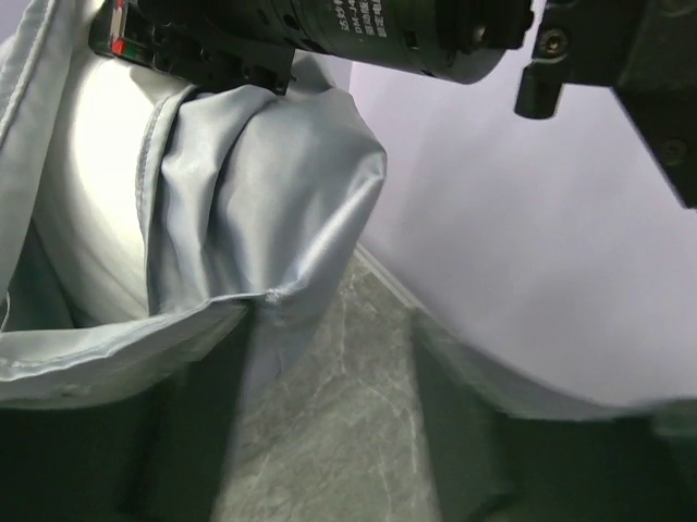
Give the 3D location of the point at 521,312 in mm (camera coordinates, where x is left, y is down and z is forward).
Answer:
(-272, 76, 663)

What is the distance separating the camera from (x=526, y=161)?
57.0cm

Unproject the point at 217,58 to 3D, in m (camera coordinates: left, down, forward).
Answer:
(0.052, -0.083, 0.170)

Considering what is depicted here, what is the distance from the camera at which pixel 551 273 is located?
23.50 inches

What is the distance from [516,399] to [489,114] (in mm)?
594

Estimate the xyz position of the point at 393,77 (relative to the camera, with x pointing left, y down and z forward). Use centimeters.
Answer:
(-7.9, -31.3, 71.4)

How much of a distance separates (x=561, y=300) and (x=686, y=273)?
16.0 centimetres

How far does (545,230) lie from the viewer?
582mm

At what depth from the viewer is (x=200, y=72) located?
0.171m

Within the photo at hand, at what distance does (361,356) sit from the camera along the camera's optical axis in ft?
2.302

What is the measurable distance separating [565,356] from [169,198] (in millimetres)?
621

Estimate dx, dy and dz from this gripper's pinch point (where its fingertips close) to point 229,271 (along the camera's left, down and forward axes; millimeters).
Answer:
(43, -15, 27)

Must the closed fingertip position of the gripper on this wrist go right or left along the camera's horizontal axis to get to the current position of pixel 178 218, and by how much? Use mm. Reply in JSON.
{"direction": "left", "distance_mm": 62}

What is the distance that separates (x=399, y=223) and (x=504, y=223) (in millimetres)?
243

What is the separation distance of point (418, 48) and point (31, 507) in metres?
0.121

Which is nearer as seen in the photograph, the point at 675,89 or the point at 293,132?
the point at 675,89

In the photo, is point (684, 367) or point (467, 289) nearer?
point (684, 367)

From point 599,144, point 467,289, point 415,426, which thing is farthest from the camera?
point 467,289

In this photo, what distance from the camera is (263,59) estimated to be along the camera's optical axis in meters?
0.180

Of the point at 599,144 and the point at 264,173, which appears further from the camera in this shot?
the point at 599,144

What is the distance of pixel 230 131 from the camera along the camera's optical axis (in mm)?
173

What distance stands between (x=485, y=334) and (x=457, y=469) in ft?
2.321

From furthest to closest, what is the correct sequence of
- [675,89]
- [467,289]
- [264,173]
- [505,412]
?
1. [467,289]
2. [264,173]
3. [675,89]
4. [505,412]

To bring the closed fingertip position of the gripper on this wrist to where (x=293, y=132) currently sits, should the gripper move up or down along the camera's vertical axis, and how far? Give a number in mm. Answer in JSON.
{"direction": "up", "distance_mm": 73}

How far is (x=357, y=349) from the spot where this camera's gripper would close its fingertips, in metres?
0.577

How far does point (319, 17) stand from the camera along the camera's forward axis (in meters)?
0.124

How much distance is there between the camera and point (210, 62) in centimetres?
17.0
